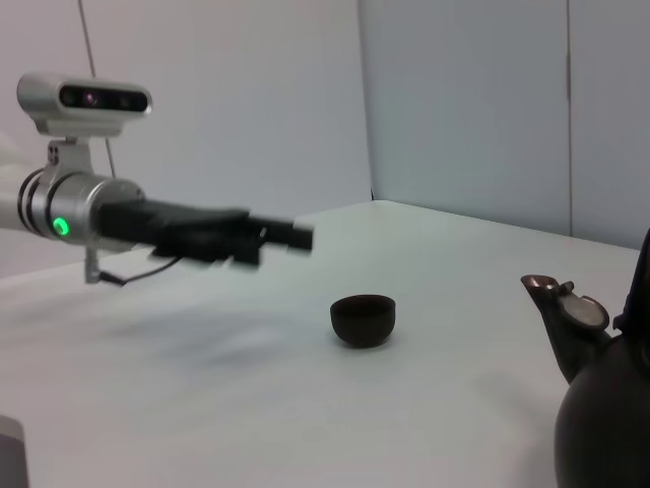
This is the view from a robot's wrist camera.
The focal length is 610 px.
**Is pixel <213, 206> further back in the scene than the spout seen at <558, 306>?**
yes

